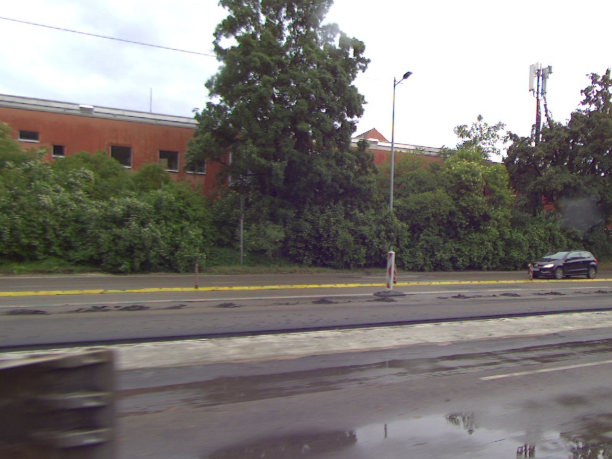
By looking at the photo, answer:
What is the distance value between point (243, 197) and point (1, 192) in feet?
31.9

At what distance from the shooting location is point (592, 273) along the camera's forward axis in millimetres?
23186

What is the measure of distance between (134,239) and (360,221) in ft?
34.4

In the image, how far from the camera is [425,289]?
15.5 meters

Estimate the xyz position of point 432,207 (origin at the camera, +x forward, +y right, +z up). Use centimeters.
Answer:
(2743, 690, 116)

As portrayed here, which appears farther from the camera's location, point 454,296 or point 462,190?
point 462,190

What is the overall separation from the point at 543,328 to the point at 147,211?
17.2 metres

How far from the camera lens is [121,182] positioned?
24.1 meters

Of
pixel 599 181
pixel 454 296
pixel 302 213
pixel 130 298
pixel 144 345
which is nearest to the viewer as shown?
pixel 144 345

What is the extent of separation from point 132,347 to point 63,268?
1528 cm

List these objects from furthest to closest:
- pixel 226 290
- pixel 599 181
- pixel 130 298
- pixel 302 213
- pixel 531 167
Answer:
pixel 531 167 → pixel 599 181 → pixel 302 213 → pixel 226 290 → pixel 130 298

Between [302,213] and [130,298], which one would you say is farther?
[302,213]

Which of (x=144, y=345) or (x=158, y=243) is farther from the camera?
(x=158, y=243)

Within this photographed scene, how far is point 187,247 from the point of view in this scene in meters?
22.5

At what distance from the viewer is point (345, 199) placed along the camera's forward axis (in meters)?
28.9

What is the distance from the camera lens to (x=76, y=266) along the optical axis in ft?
70.9

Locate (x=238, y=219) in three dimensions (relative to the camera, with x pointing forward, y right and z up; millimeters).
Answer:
(23804, -2943, 437)

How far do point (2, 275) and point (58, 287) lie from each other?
6083 millimetres

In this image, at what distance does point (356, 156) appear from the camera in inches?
1084

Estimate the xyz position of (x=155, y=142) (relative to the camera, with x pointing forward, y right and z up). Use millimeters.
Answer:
(30803, -8321, 4708)

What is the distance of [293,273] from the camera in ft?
73.0

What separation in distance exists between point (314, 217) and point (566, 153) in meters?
20.5

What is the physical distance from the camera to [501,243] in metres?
30.0
